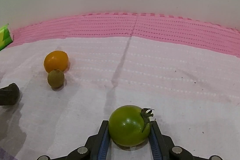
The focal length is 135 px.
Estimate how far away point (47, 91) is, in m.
0.160
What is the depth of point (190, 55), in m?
0.205
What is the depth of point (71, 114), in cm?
13.7
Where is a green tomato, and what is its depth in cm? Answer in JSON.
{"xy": [128, 125], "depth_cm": 9.9}
